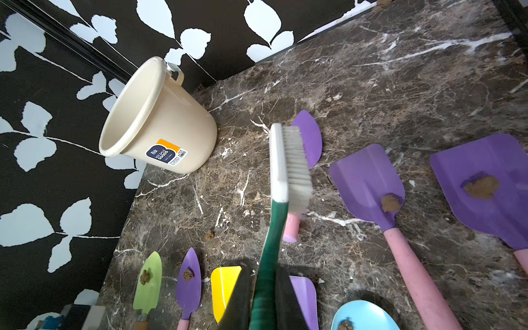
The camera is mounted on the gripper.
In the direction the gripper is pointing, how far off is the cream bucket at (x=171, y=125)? 11.3 inches
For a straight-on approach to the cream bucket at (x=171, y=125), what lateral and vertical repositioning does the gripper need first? left 6.9 inches and up 0.0 inches
